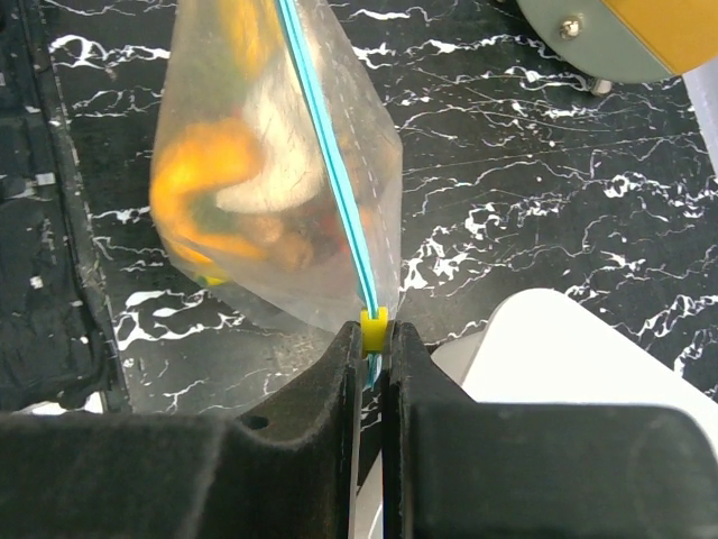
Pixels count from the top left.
[INFO] camera range to point (155, 42): 0.409m
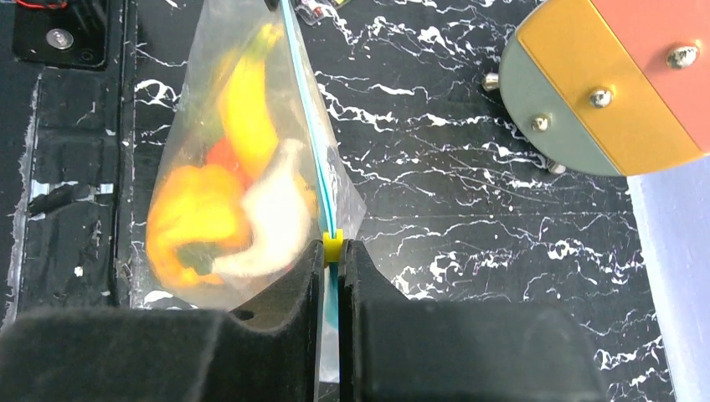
[INFO] camera range to point (166, 94): 0.359m
